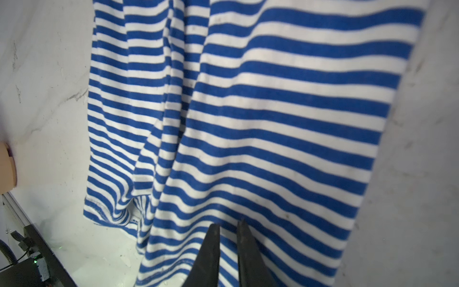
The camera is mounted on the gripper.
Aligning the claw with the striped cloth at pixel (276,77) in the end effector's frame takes 2cm right and 8cm up.
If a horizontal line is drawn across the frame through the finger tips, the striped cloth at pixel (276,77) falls above it.
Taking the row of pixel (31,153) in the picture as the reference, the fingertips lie below it.
